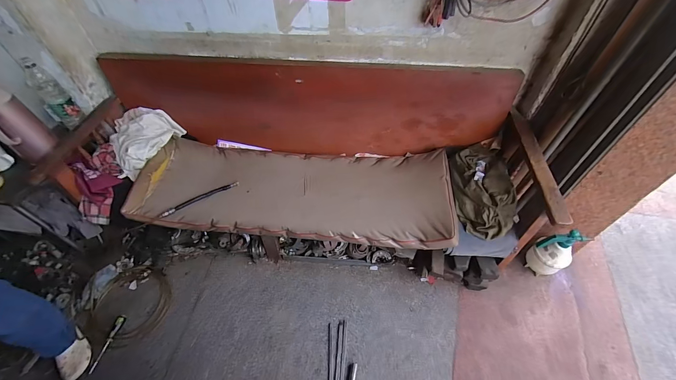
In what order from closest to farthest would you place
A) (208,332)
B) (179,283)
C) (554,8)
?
(554,8) → (208,332) → (179,283)

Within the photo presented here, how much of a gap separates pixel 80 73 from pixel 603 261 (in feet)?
8.85

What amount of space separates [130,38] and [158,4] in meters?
0.22

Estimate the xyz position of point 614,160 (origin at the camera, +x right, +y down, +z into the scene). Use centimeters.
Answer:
(97.5, -10.4, 101.7)

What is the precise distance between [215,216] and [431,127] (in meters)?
1.02

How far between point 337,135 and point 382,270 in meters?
0.70

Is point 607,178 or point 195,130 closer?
point 607,178

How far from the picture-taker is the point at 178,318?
1274 millimetres

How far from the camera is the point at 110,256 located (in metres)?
1.32

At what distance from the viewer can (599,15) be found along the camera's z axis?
914 mm

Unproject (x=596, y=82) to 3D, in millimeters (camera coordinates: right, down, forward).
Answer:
(859, -356, 958)

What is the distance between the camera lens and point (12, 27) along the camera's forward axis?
1154 mm

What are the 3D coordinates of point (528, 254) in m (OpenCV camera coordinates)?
(0.911, 0.310, 1.385)

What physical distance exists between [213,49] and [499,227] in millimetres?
1405

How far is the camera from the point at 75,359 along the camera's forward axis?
1135mm

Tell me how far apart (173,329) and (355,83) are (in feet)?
4.37

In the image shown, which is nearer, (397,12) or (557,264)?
(397,12)

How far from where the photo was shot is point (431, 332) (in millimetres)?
1237

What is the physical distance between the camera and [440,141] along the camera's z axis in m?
1.35

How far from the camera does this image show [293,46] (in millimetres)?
1215

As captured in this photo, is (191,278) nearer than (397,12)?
No

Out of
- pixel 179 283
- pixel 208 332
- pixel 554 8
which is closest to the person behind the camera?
pixel 554 8

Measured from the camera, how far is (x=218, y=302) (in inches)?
51.75
